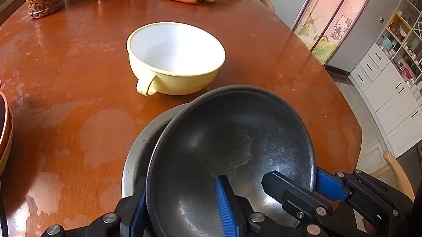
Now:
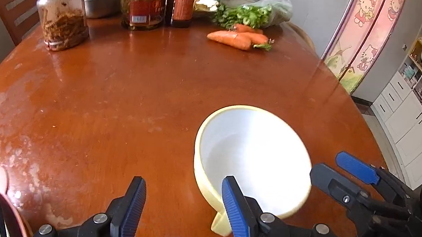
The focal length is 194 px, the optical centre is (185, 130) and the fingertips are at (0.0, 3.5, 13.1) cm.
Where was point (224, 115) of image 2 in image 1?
[155, 28]
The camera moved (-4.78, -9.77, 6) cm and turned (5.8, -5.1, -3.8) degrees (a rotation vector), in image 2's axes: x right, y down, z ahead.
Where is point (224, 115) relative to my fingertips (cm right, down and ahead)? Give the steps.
Match in image 1: (155, 28)
Lens distortion: too large to triangulate
Depth by eye: about 17.7 cm
Right of the camera = (x - centre x) * depth / focal length = (224 - 185) * 17.7 / 194 = 3.6 cm
Down from the camera = (y - centre y) * depth / focal length = (115 - 130) * 17.7 / 194 = -1.4 cm
Offset = (right, down, depth) - fingertips = (3.6, -1.4, 17.7) - (0.0, 3.5, 13.1) = (3.6, -4.9, 4.6) cm
Between the fingers? no
